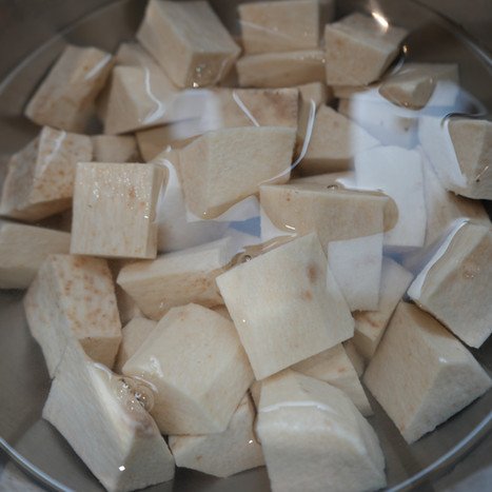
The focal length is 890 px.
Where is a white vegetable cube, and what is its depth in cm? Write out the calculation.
Pixel: (286, 306)
Endpoints: (277, 371), (294, 239)
Size in pixels = √((294 − 277)² + (371 − 239)²) = 133 px
Physical size ≈ 3.8 cm
Depth = focal length × physical size / size in pixels = 890 × 3.8 / 133 = 25.4 cm
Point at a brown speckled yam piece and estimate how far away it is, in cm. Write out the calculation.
Pixel: (74, 309)
Endpoints: (58, 255), (95, 360)
Size in pixels = √((95 − 58)² + (360 − 255)²) = 111 px
Physical size ≈ 3.5 cm
Depth = focal length × physical size / size in pixels = 890 × 3.5 / 111 = 28.1 cm
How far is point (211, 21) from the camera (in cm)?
32.4
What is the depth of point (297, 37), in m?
0.32
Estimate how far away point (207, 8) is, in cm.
33.0
